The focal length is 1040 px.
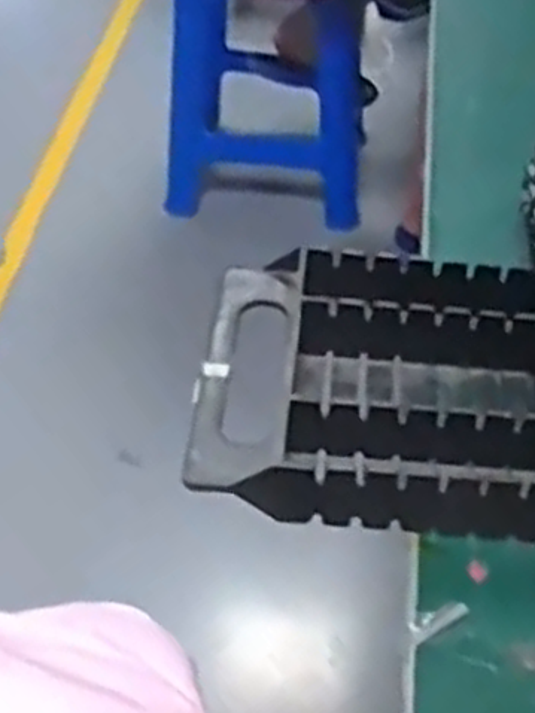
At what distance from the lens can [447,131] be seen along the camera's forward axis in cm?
93.8

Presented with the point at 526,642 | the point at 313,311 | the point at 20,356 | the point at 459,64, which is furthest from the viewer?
the point at 20,356

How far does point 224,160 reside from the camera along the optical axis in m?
1.797

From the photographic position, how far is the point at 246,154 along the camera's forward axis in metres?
1.799

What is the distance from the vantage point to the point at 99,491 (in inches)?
55.97

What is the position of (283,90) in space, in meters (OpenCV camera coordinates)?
(0.033, -0.450, 1.910)

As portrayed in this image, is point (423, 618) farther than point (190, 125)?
No

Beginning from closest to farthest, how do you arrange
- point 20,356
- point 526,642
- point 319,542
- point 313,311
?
point 526,642
point 313,311
point 319,542
point 20,356

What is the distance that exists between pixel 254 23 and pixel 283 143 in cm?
66.9

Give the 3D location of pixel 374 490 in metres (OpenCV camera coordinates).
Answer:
(0.040, 0.050, 0.387)

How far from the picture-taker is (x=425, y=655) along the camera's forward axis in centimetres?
35.6

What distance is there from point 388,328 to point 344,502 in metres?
0.104

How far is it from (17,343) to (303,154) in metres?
0.604

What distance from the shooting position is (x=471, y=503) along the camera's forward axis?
0.401 meters

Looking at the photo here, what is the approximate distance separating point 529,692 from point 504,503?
80mm

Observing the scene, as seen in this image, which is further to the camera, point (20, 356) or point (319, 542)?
point (20, 356)

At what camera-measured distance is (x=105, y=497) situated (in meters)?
1.416

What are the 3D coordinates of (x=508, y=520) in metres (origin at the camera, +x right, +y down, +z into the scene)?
(0.094, 0.063, 0.398)

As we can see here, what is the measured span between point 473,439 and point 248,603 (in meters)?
0.928

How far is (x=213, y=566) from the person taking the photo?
132.8 cm

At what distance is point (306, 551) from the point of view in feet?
4.228

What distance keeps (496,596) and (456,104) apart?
24.98 inches

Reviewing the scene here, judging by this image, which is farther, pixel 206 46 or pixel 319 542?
pixel 206 46
